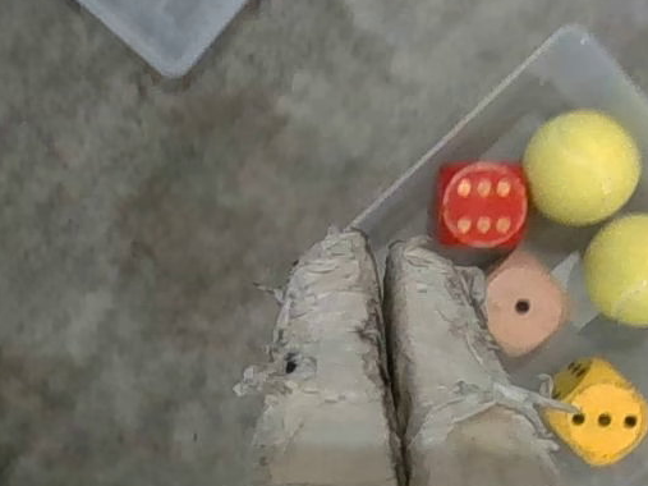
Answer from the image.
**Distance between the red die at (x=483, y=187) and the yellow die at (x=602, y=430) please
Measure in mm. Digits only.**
155

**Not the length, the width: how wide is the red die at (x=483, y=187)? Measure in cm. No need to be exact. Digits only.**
5

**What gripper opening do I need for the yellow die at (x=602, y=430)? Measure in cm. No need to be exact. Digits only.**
6

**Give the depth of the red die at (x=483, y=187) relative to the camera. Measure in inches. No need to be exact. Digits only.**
18

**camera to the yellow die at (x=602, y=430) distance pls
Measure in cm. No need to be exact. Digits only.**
47

